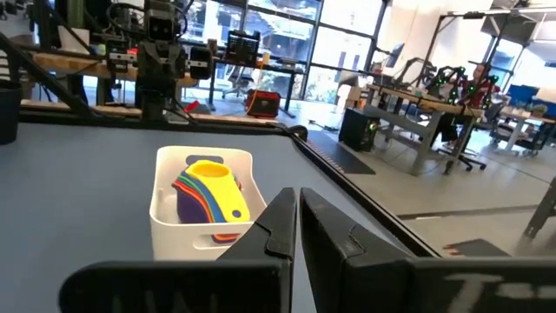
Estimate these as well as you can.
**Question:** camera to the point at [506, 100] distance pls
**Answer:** ~4.14m

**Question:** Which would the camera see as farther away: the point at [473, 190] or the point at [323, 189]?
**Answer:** the point at [473, 190]

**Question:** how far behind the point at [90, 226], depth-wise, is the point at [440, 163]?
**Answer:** ~3.59m

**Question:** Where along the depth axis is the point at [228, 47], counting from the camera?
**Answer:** ~4.38m

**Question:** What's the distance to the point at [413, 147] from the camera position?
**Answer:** ~3.76m

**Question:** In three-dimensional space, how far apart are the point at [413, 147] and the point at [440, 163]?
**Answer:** ~0.52m

